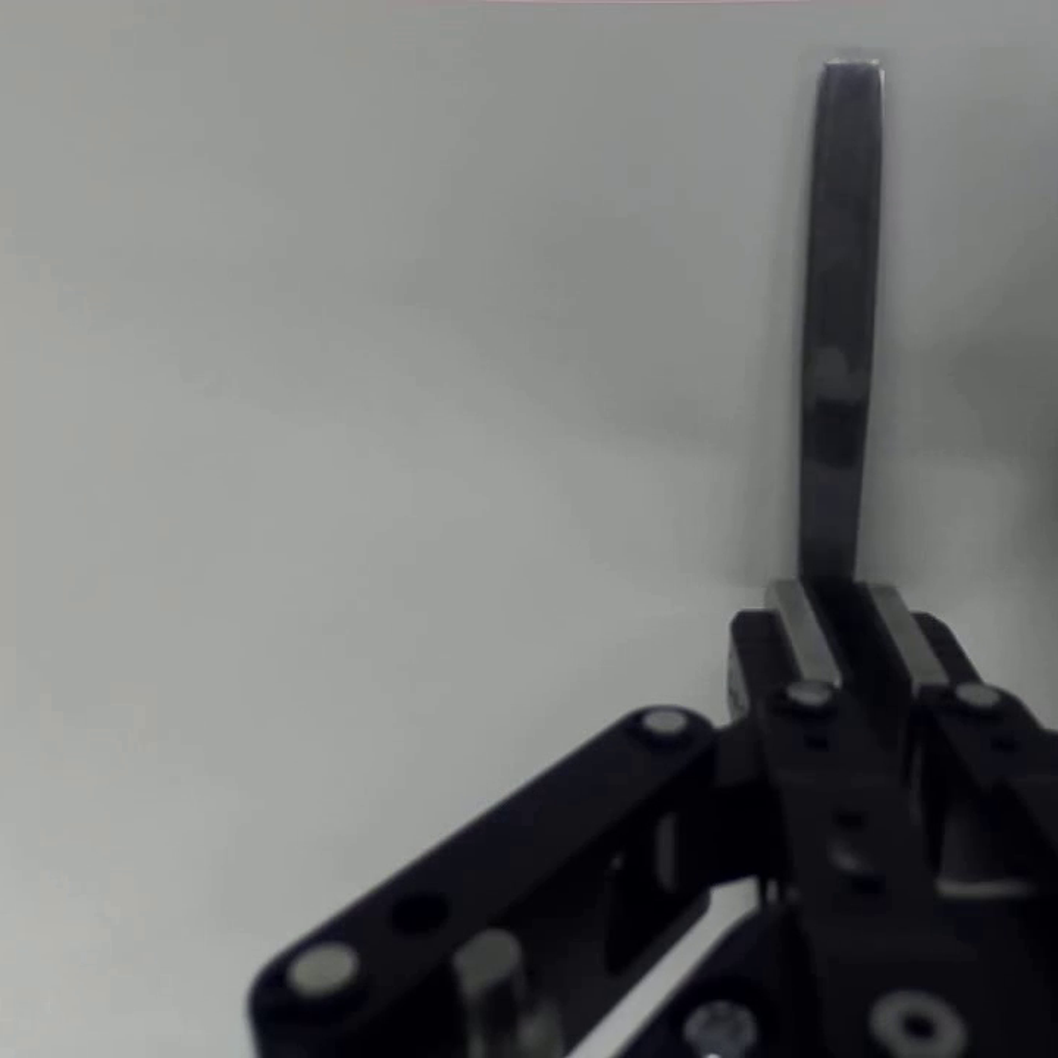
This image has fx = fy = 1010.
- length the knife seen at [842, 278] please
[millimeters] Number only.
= 82
